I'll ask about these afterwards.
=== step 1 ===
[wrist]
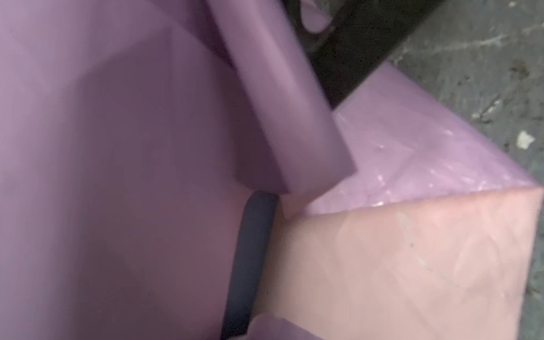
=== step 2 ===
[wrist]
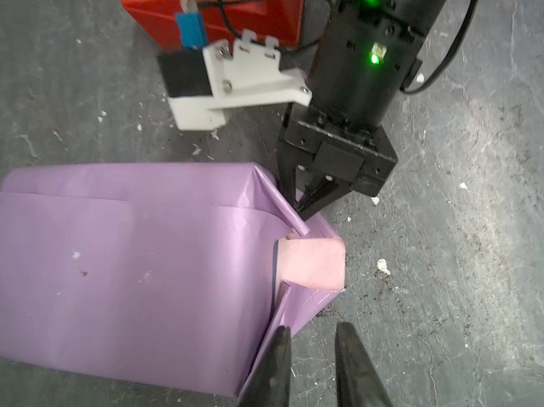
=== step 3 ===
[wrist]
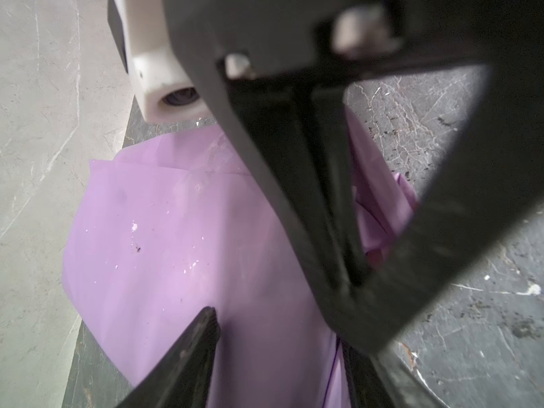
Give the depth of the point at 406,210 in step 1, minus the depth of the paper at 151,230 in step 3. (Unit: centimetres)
-5 cm
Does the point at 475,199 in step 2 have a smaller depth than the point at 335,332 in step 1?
no
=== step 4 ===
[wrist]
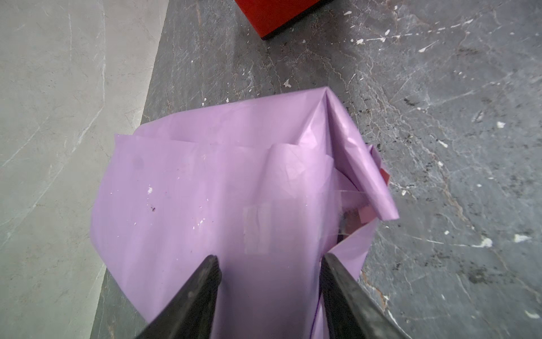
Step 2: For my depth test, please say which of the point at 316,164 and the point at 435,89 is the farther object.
the point at 435,89
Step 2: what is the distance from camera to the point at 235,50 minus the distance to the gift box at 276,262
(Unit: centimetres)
-6 cm
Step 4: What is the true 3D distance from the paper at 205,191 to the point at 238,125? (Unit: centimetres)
4 cm
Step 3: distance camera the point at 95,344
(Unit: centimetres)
30 cm
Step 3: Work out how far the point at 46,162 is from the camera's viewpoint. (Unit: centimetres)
36 cm
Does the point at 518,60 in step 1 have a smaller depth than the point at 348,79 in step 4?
yes
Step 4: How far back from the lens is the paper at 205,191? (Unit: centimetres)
11 cm
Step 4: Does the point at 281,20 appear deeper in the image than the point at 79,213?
no
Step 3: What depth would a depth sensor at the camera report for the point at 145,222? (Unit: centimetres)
14 cm
